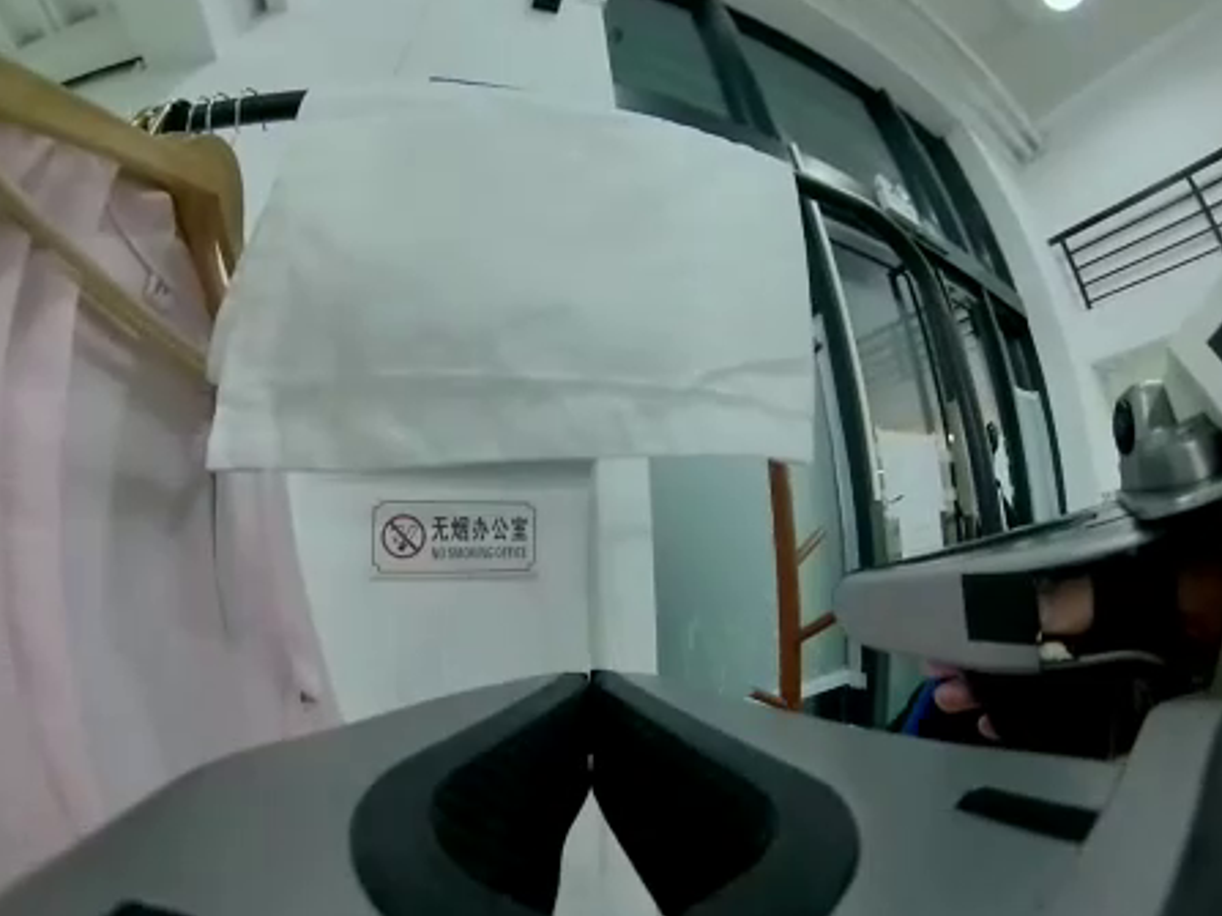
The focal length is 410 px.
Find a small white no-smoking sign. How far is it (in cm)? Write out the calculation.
Pixel: (457, 537)
Edge pixels: (373, 540), (537, 536)
Span in pixels = √((537 - 373)² + (540 - 536)²) = 164 px
Actual span ≈ 24.9 cm
Depth = focal length · actual span / span in pixels = 410 · 24.9 / 164 = 62.2 cm
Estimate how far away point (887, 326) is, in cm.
156.5
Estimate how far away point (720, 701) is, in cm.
8.7
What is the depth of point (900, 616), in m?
0.127
